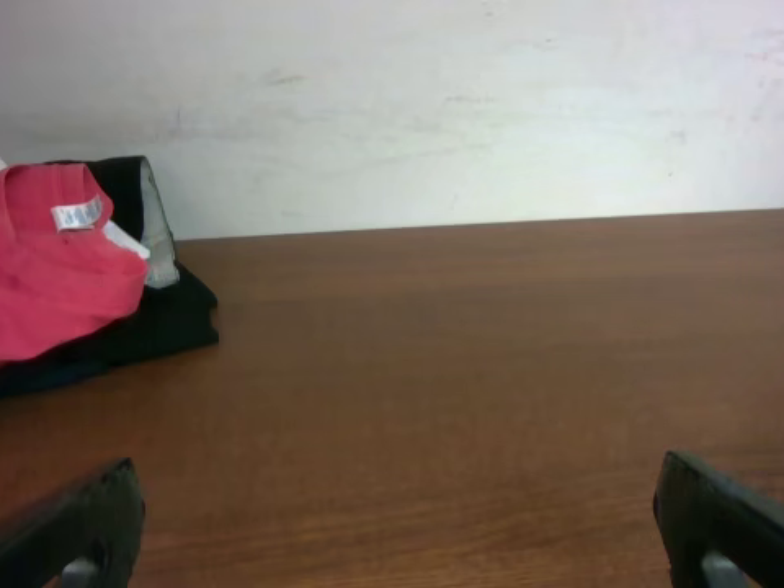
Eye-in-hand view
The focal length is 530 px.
**How far must the jaws travel forward to reach the level of the red T-shirt seen at <0, 286>?
(A) 3.7 inches
(B) 9.4 inches
(C) 5.9 inches**
B

**The red T-shirt seen at <0, 286> sits on which side of the fingers, left or right?
(A) right
(B) left**
B

